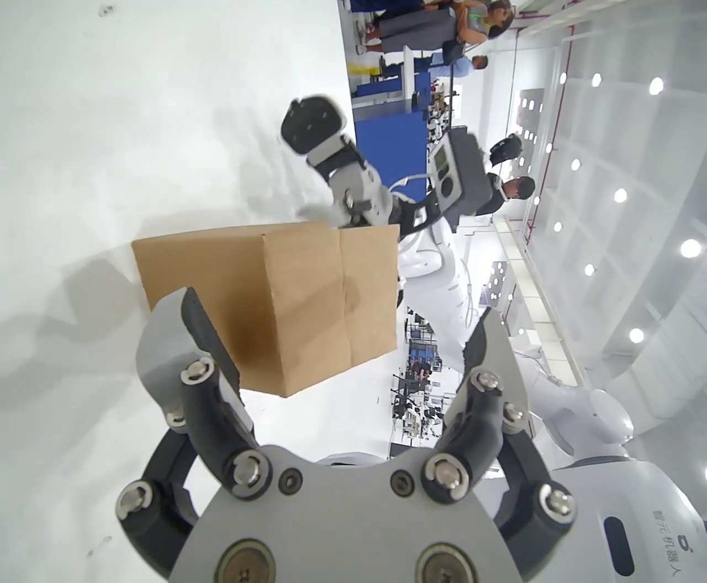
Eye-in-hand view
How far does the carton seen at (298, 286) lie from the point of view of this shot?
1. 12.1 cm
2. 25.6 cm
1. 12.1 cm

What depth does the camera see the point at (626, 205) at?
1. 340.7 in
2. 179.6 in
2. 179.6 in

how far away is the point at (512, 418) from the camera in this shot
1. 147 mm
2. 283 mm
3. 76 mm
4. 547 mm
3. 76 mm

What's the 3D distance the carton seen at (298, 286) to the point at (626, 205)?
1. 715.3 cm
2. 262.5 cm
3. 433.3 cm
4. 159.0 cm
1. 715.3 cm

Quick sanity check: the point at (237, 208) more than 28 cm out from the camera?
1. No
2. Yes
1. No

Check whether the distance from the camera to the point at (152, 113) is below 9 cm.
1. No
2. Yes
1. No

